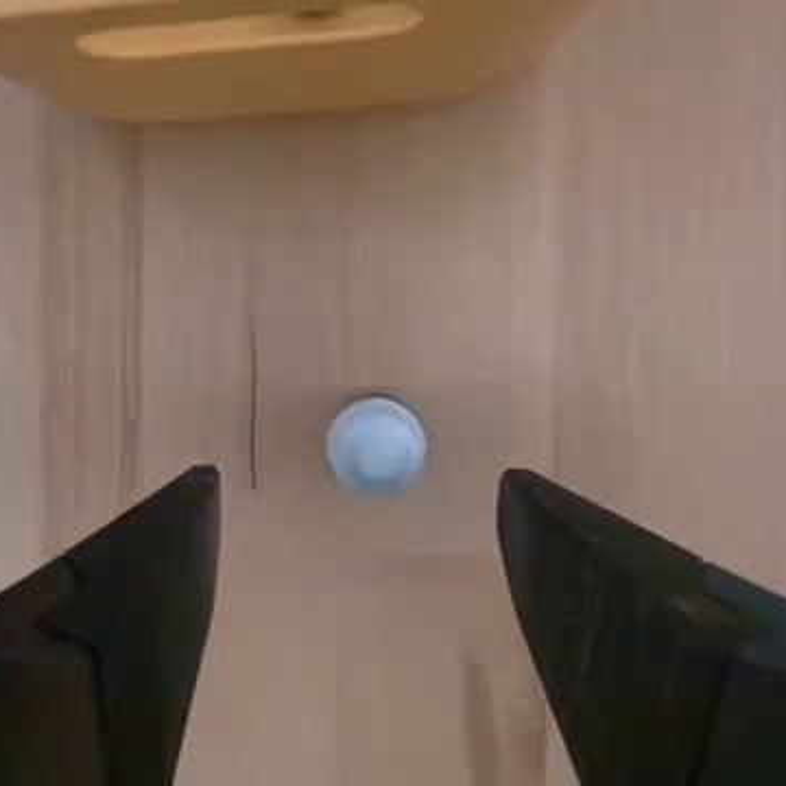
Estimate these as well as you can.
true width of the whitish-capped food coloring bottle = 2 centimetres.
the whitish-capped food coloring bottle depth = 12 centimetres.
